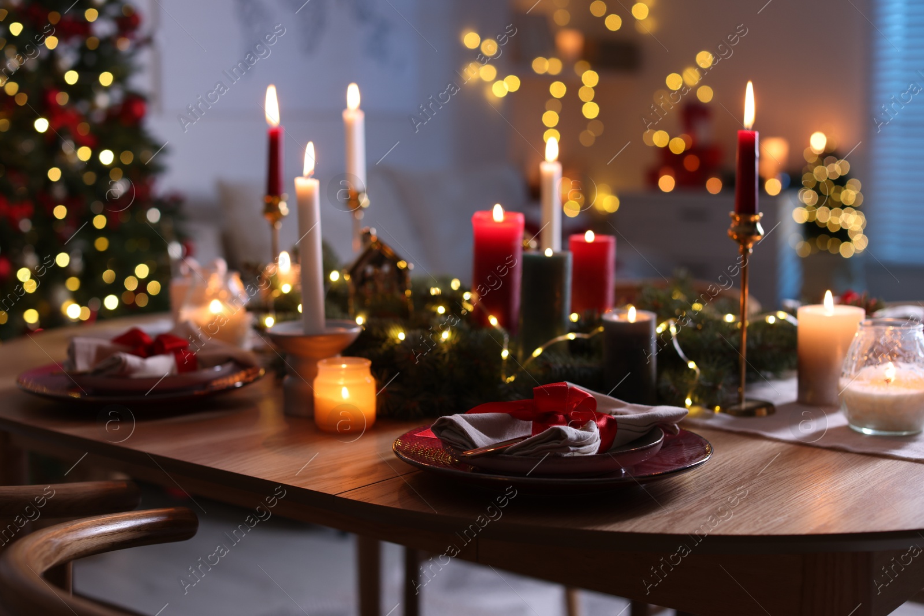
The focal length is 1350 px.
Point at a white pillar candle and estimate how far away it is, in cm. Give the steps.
Location: (309, 246)
Endpoints: (308, 143), (313, 333)
Apparent size = sqrt((313 - 308)^2 + (333 - 143)^2) = 190 px
Real size: about 20.0 cm
Distance = focal length * real size / apparent size = 1350 * 20.0 / 190 = 142.1 cm
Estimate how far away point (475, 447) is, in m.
1.191
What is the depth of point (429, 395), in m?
1.417
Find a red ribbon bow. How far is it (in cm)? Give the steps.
Location: (557, 410)
Endpoints: (470, 410), (614, 420)
Apparent size = sqrt((614 - 470)^2 + (420 - 410)^2) = 144 px
Real size: about 13.1 cm
Distance = focal length * real size / apparent size = 1350 * 13.1 / 144 = 122.8 cm
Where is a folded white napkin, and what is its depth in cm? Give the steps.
Location: (556, 435)
Endpoints: (436, 435), (686, 415)
Apparent size = sqrt((686 - 436)^2 + (435 - 415)^2) = 251 px
Real size: about 22.6 cm
Distance = focal length * real size / apparent size = 1350 * 22.6 / 251 = 121.6 cm
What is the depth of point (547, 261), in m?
1.463
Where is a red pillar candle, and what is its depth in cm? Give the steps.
Location: (746, 161)
Endpoints: (745, 213), (749, 81)
Apparent size = sqrt((749 - 745)^2 + (213 - 81)^2) = 132 px
Real size: about 13.6 cm
Distance = focal length * real size / apparent size = 1350 * 13.6 / 132 = 139.1 cm
